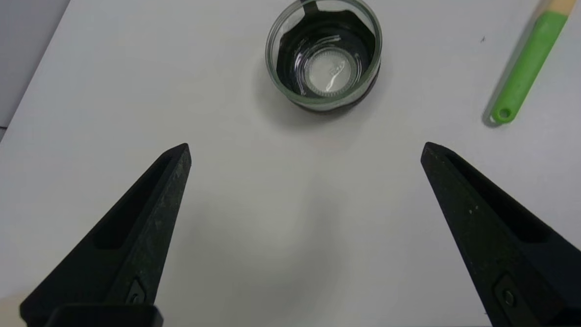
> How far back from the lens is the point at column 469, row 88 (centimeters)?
approximately 22.8 cm
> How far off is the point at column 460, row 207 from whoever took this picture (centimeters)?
approximately 10.1 cm
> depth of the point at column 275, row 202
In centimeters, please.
approximately 26.0 cm
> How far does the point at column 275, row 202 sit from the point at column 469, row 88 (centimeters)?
approximately 16.8 cm
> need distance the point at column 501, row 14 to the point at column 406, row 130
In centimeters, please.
approximately 10.4 cm
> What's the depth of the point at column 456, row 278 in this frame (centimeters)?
approximately 22.5 cm
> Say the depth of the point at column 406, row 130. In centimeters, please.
approximately 23.7 cm
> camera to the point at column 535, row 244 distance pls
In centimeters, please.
approximately 7.6 cm
